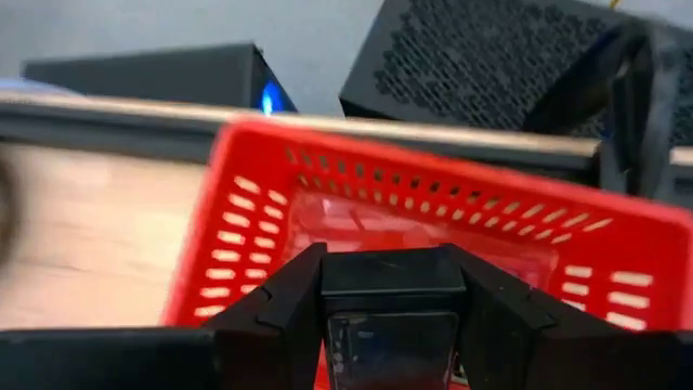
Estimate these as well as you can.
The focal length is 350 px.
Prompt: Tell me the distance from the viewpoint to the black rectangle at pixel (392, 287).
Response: 0.079 meters

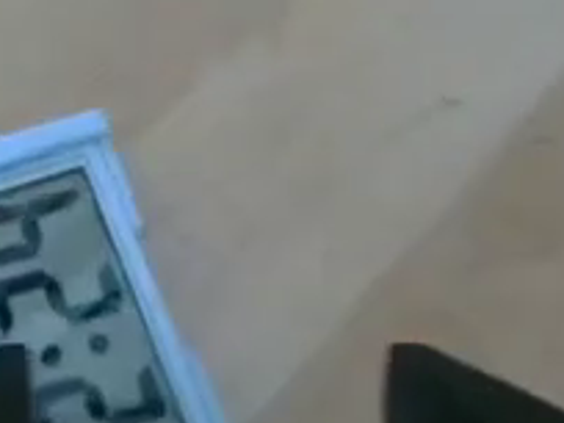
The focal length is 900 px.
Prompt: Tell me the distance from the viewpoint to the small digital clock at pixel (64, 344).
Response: 0.127 meters

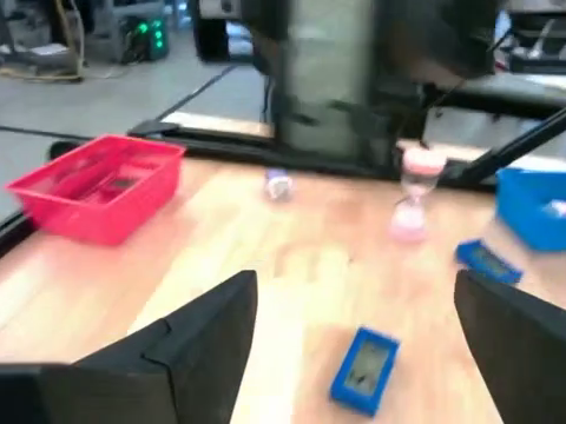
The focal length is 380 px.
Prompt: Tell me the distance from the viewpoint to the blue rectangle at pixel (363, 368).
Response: 0.276 meters

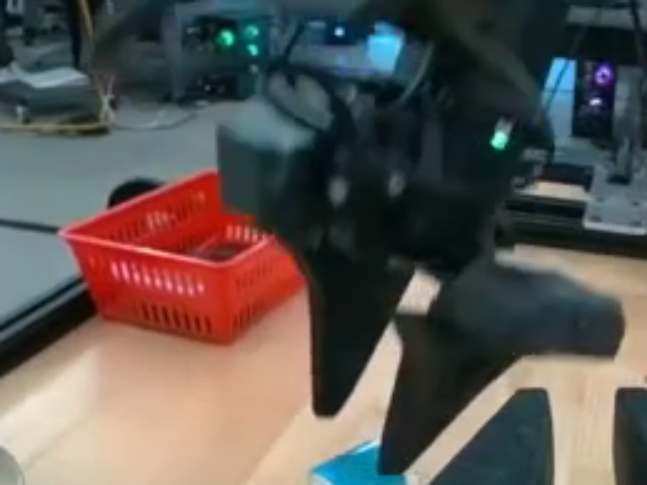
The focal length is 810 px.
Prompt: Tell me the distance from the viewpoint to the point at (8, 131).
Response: 4.147 meters

